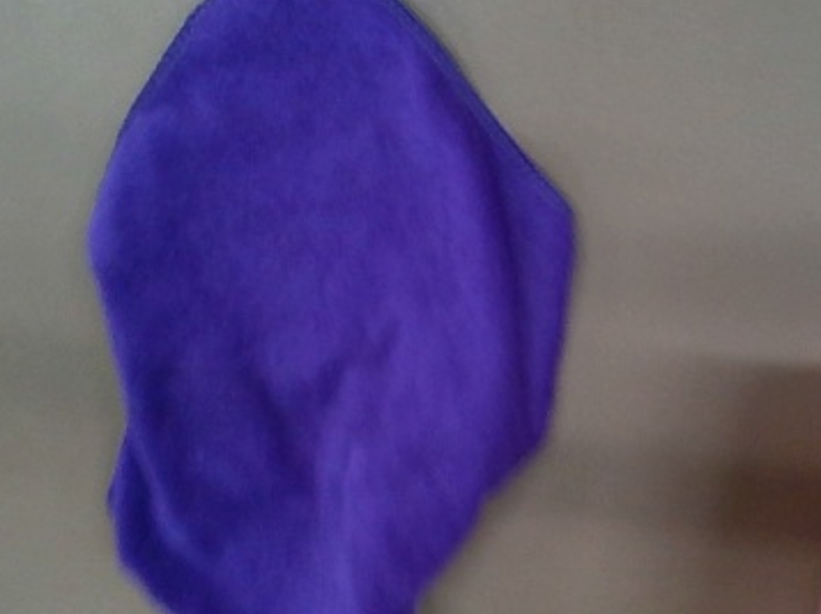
Query: How far away from the viewer does the deep purple cloth sit? Reply in plain English.
Result: Around 35 cm.
Query: Tell me the width of the deep purple cloth in the real world. Reply in plain English.
Result: The deep purple cloth: about 19 cm.
